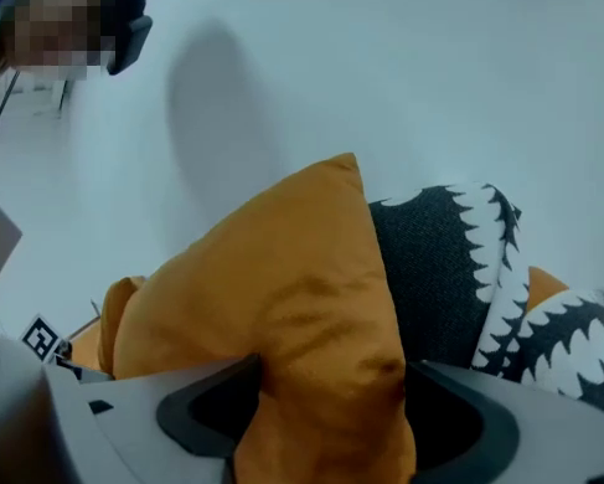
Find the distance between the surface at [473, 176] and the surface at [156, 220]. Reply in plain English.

The distance from the surface at [473, 176] to the surface at [156, 220] is 75.8 cm.

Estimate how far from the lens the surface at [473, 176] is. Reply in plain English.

The distance between the lens and the surface at [473, 176] is 20.6 cm.

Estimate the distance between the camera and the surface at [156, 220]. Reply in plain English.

In camera coordinates, the surface at [156, 220] has a depth of 51.7 cm.

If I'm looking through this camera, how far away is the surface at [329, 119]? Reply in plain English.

The z-distance from the camera to the surface at [329, 119] is 28.0 cm.

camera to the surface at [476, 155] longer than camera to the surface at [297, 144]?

Nope.

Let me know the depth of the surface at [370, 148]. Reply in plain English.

The camera depth at the surface at [370, 148] is 26.6 cm.

